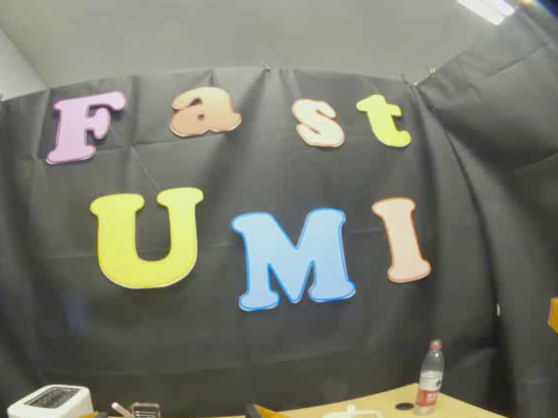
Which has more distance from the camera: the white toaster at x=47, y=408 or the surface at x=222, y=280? The surface at x=222, y=280
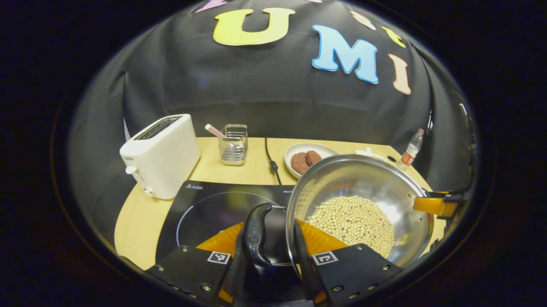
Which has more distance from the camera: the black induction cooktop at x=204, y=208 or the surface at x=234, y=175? The surface at x=234, y=175
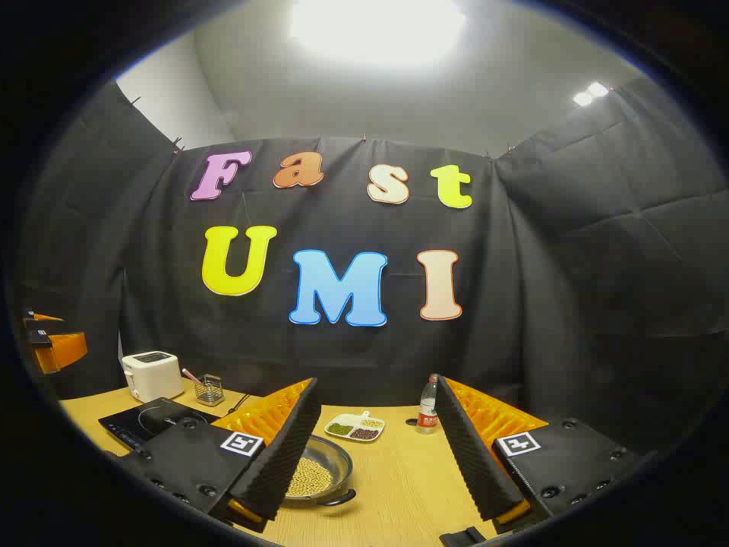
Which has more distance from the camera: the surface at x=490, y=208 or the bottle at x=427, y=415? The surface at x=490, y=208
